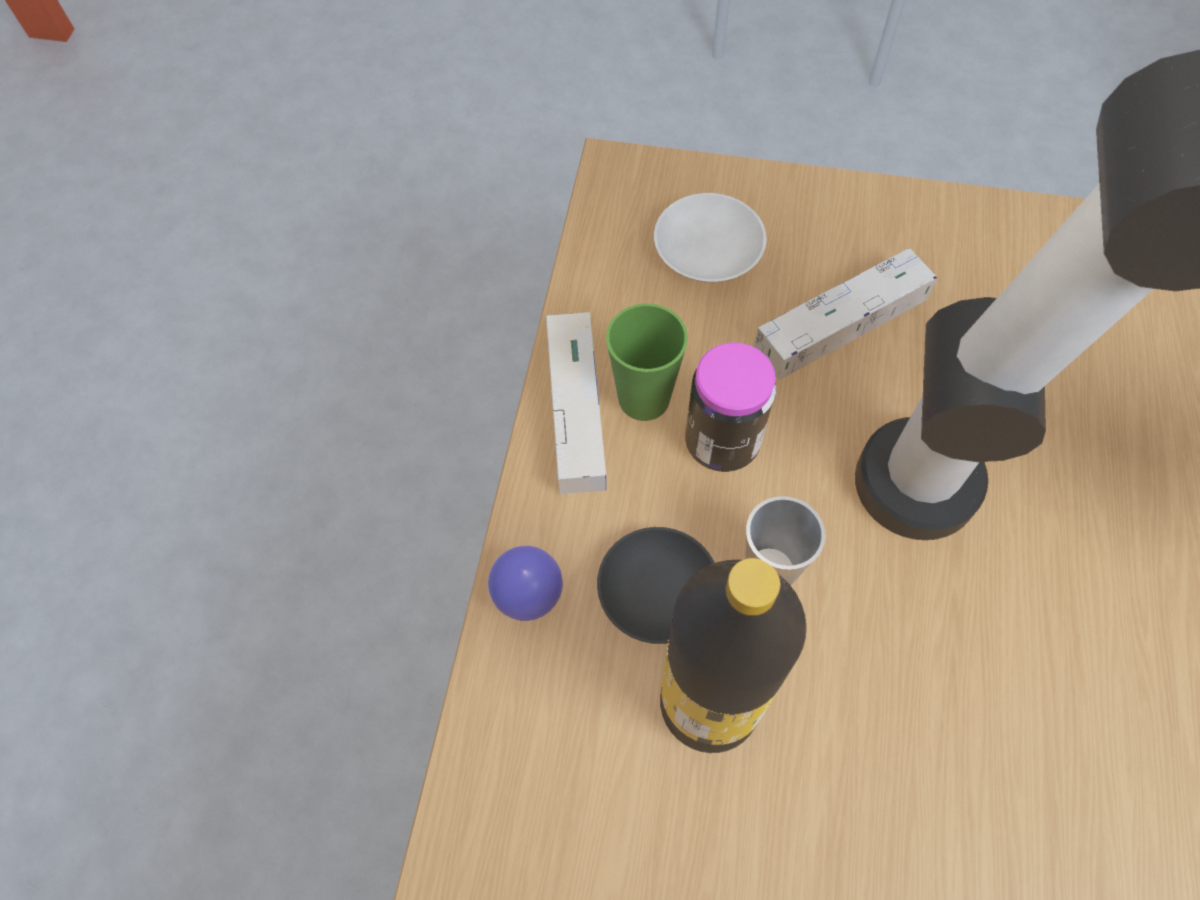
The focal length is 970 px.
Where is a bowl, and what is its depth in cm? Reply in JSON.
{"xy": [710, 237], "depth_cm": 107.4}
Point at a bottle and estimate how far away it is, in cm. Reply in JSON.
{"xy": [729, 652], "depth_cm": 60.2}
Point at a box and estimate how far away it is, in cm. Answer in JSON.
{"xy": [844, 312], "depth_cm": 98.1}
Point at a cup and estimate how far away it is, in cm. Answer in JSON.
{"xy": [646, 348], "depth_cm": 95.5}
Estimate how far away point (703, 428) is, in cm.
88.3
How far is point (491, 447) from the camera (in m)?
1.874
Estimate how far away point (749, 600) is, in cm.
56.4
